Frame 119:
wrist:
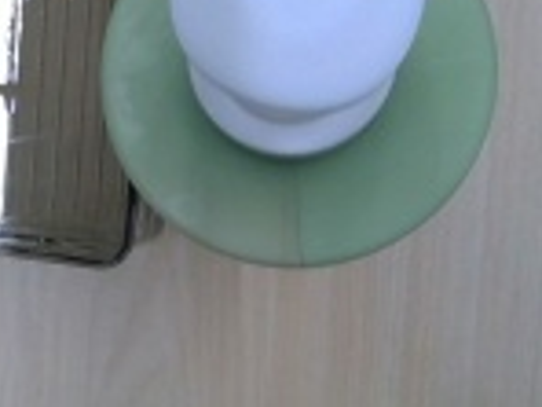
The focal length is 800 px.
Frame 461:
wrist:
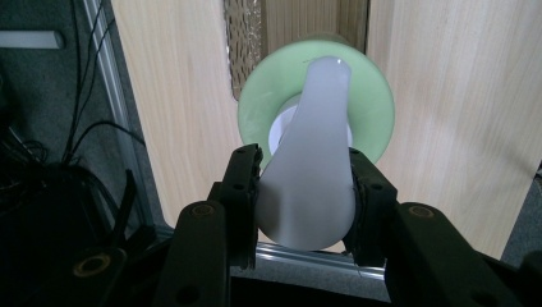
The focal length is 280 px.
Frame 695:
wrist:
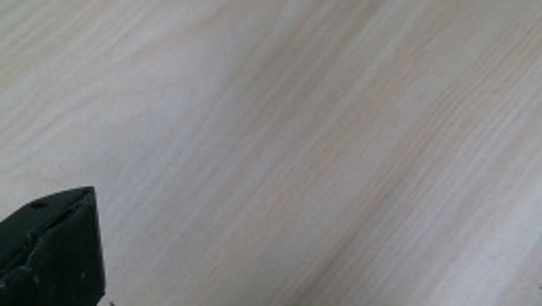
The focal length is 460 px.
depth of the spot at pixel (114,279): 6 inches
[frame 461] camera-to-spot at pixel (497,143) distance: 14 inches
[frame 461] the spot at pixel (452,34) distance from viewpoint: 13 inches
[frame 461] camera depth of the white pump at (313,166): 3 inches
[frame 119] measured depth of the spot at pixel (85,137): 14 inches
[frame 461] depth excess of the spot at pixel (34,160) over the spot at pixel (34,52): 11 inches
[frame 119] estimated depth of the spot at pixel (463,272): 14 inches
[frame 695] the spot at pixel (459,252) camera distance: 6 inches
